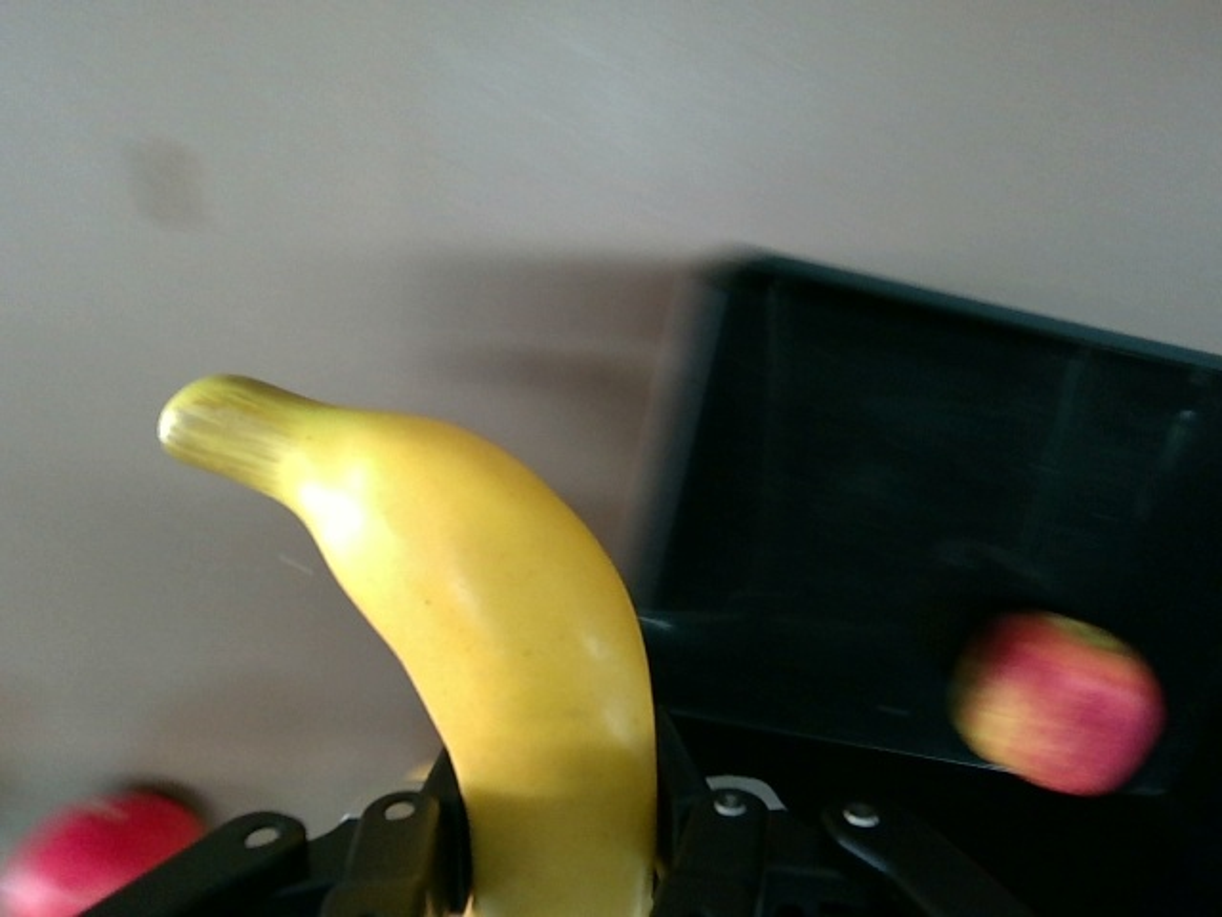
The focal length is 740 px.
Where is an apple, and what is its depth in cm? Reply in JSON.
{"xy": [1054, 698], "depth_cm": 30.8}
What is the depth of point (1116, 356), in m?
0.304
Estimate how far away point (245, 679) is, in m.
0.370
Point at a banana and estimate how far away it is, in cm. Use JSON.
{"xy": [468, 564], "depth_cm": 11.4}
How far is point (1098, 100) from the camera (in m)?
0.272
